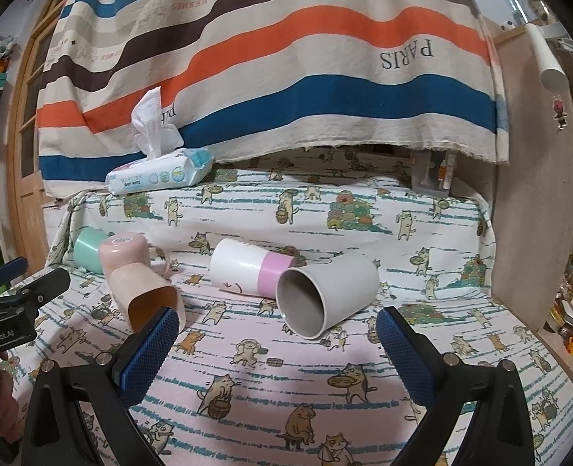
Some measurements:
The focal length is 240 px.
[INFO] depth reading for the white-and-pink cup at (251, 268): 310 millimetres.
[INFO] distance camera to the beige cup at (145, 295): 206 millimetres.
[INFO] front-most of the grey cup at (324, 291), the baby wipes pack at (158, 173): The grey cup.
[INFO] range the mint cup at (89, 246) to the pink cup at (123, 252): 189 millimetres.
